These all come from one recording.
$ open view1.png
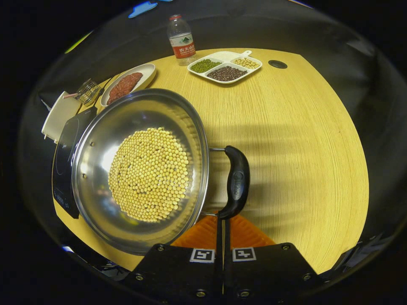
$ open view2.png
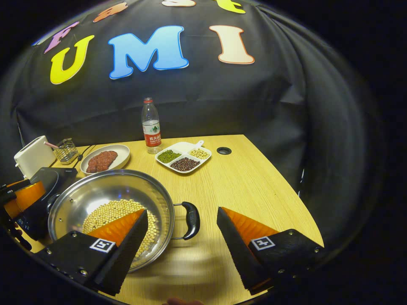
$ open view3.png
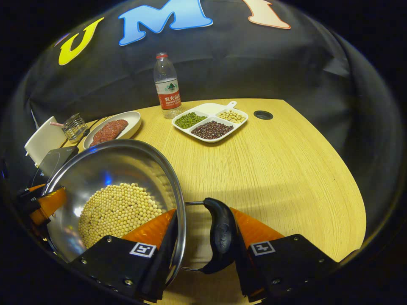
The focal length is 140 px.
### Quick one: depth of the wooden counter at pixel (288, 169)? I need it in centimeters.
The wooden counter at pixel (288, 169) has a depth from the camera of 19cm.

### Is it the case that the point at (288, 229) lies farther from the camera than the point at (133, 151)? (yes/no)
no

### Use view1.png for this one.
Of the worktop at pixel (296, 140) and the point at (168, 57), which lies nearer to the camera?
Comparing how far the worktop at pixel (296, 140) and the point at (168, 57) are from the camera, the nearer is the worktop at pixel (296, 140).

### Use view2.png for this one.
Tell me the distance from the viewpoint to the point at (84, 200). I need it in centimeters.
Looking through the camera, the point at (84, 200) is about 21cm away.

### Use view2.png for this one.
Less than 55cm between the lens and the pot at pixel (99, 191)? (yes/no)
yes

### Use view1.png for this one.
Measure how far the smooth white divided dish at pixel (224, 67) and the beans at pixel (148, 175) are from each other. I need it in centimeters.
The distance from the smooth white divided dish at pixel (224, 67) to the beans at pixel (148, 175) is 31cm.

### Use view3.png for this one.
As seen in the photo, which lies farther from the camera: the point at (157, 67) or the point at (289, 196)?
Comparing the point at (289, 196) and the point at (157, 67), the more distant object is the point at (157, 67).

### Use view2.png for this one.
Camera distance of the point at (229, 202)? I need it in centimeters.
The range from the camera to the point at (229, 202) is 28cm.

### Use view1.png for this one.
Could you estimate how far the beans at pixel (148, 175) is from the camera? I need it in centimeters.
Measured from the camera, the beans at pixel (148, 175) is 21cm away.

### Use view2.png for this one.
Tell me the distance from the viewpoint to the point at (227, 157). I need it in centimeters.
The z-distance from the camera to the point at (227, 157) is 46cm.

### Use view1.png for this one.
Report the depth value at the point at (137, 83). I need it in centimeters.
Measured from the camera, the point at (137, 83) is 34cm away.

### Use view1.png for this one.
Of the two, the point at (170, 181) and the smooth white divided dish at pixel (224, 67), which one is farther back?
Seen from the camera, of the point at (170, 181) and the smooth white divided dish at pixel (224, 67) the further one is the smooth white divided dish at pixel (224, 67).

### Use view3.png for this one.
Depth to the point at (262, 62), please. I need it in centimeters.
Along the camera's viewing axis, the point at (262, 62) is 33cm out.

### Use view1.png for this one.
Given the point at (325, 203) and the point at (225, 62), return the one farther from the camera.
Of the point at (325, 203) and the point at (225, 62), the one sitting further away is the point at (225, 62).

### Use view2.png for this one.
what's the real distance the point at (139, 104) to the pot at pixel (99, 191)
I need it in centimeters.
As the crow flies, the point at (139, 104) to the pot at pixel (99, 191) is 43cm.

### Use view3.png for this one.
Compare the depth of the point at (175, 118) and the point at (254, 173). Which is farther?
Measured from the camera, the farther of the point at (175, 118) and the point at (254, 173) is the point at (175, 118).

